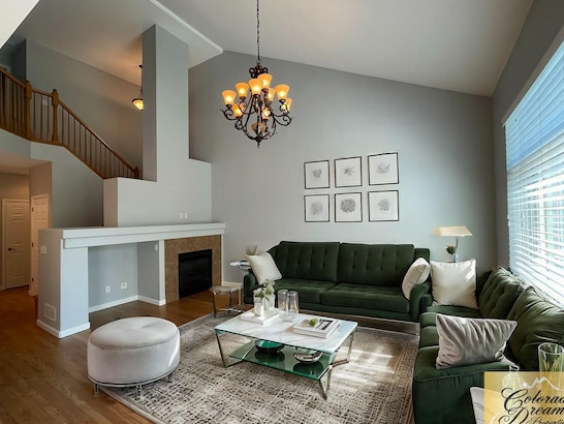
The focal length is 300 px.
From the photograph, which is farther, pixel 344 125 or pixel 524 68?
pixel 344 125

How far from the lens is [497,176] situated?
390 centimetres

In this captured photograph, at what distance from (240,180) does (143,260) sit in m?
2.26

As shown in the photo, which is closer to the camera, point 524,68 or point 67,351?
point 524,68

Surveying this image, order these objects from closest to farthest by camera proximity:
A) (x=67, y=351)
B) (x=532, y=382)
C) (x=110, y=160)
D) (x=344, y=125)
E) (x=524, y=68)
1. (x=532, y=382)
2. (x=524, y=68)
3. (x=67, y=351)
4. (x=344, y=125)
5. (x=110, y=160)

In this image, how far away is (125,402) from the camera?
2.29 meters

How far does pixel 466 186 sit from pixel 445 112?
1.07 m

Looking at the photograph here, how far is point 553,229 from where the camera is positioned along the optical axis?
7.43 ft

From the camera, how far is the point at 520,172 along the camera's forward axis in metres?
3.02

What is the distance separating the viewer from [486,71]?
3.41 metres

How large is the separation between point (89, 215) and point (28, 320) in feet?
6.33

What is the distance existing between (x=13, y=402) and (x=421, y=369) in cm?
303

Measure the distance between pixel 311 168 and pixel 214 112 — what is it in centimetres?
246

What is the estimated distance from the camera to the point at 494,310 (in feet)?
8.81

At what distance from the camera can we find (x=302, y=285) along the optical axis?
14.0 feet

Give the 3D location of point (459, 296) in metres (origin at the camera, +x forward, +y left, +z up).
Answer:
(3.40, -1.94, -0.92)

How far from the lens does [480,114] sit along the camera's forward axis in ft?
13.5

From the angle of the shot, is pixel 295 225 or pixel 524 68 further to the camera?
pixel 295 225

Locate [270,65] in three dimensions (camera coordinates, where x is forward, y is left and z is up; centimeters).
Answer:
(551, 22, 265)

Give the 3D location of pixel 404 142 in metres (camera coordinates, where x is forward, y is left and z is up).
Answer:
(4.52, -1.79, 1.02)

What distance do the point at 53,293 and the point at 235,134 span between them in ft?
12.7

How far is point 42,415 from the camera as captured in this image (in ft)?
7.06

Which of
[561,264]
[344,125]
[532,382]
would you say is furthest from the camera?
[344,125]
